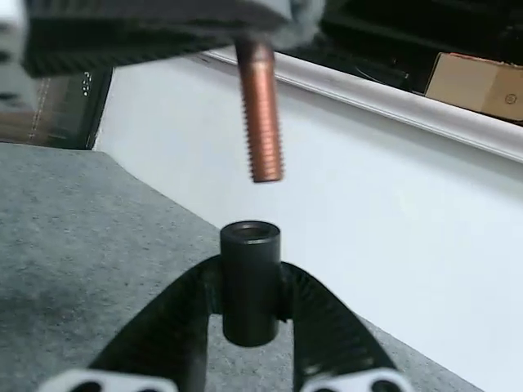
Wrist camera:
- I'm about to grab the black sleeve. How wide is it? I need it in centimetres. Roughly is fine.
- approximately 2 centimeters
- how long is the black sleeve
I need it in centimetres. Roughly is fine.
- approximately 4 centimeters
